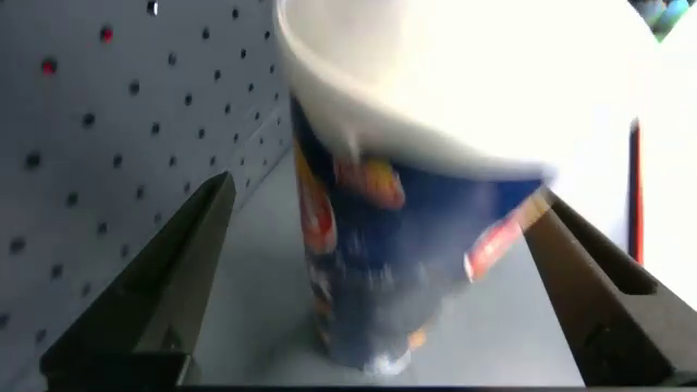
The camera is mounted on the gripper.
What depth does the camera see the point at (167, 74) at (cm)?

Around 17.9 centimetres

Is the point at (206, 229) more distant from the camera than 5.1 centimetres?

Yes

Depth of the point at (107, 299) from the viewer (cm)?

Around 7.5 centimetres

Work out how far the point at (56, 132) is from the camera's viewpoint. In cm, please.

Around 14.2 centimetres

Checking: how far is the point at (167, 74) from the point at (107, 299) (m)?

Around 0.141 metres

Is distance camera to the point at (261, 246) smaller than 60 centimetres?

Yes

